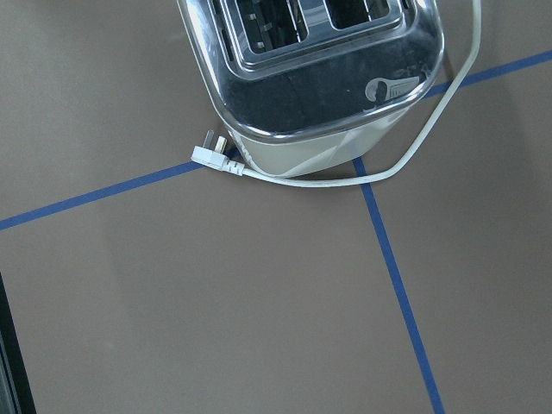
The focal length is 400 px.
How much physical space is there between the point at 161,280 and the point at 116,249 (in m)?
0.058

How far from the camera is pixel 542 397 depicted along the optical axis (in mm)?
402

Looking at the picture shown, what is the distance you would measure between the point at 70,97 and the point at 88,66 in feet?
0.127

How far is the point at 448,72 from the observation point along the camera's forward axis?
0.428 meters

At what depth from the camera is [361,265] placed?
16.39 inches

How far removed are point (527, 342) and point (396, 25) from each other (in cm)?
34.8

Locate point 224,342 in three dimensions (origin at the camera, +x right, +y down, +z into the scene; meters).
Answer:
(-0.053, 0.139, 0.415)

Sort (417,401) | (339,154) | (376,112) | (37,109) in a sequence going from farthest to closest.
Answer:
(37,109) → (417,401) → (339,154) → (376,112)

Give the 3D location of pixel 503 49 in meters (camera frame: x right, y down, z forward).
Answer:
(0.244, -0.171, 0.428)

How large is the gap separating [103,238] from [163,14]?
0.831 ft

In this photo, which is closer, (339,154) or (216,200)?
(339,154)

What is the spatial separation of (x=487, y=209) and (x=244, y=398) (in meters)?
0.319

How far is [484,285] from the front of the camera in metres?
0.412

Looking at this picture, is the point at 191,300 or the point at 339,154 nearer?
the point at 339,154

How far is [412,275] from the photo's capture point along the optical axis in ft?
1.359

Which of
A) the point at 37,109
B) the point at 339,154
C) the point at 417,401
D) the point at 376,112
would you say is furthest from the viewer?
the point at 37,109

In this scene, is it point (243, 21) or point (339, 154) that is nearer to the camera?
point (243, 21)

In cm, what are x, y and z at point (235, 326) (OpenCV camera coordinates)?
(-4.3, 12.2, 41.5)

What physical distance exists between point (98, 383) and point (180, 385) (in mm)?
86

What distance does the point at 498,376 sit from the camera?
1.328ft

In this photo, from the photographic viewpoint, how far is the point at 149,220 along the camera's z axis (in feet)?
1.396

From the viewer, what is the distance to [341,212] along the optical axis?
0.421 metres

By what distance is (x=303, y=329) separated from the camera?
0.413m
